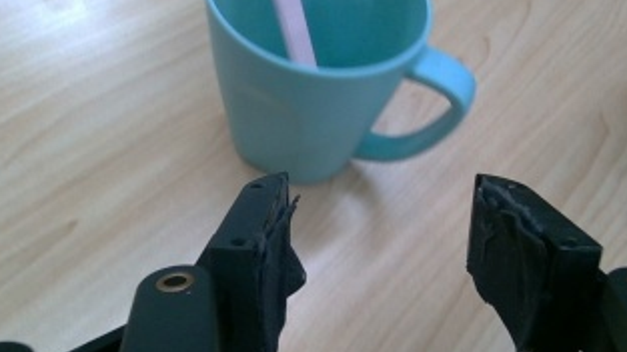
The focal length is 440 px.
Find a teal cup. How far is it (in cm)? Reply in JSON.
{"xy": [305, 109], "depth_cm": 17.0}
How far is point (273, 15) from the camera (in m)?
0.206
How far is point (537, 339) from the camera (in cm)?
7.8
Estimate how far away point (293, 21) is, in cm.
17.5
